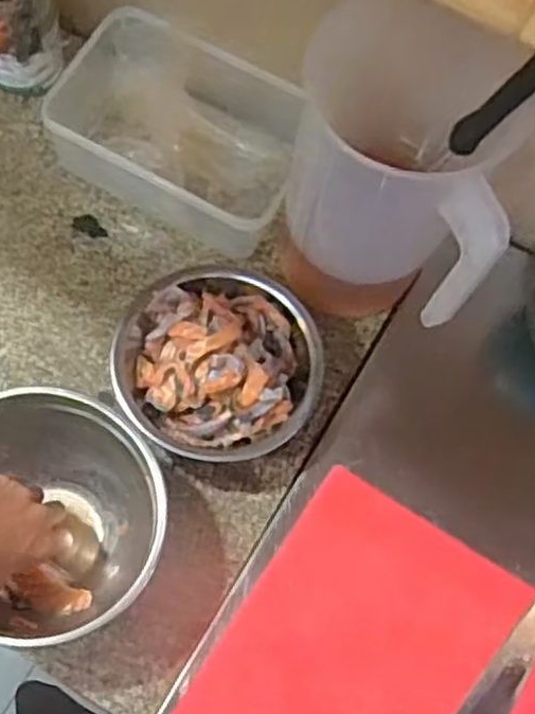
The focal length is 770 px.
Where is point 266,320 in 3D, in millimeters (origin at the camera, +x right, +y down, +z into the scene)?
(-3, -32, 741)

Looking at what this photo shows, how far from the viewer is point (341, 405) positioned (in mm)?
770

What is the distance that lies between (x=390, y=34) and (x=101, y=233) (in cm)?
32.5

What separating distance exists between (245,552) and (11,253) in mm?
395

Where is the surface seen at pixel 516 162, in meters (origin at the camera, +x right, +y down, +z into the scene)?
(0.227, -0.175, 0.802)

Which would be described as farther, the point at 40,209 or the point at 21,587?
the point at 40,209

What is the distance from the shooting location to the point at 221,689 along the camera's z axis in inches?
25.20

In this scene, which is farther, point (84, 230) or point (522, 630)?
point (84, 230)

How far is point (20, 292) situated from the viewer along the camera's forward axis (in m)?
0.788

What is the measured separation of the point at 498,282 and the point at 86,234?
17.19 inches

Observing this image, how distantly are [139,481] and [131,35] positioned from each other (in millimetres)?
473

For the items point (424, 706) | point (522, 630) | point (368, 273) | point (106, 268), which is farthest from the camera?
point (106, 268)

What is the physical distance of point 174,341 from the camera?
73.0 centimetres

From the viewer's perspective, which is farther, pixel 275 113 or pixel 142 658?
pixel 275 113

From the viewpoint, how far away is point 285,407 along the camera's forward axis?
714 mm

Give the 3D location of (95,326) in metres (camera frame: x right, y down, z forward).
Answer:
(-0.176, -0.030, 0.784)

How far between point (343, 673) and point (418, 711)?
0.225ft

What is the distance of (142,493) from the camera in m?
0.625

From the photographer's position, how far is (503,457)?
0.912 meters

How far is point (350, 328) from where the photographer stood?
82.2 cm

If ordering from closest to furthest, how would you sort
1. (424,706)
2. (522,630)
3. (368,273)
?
(522,630), (424,706), (368,273)

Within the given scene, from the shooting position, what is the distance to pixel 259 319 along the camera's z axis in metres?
0.738

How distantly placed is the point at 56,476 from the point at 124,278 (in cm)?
22.5
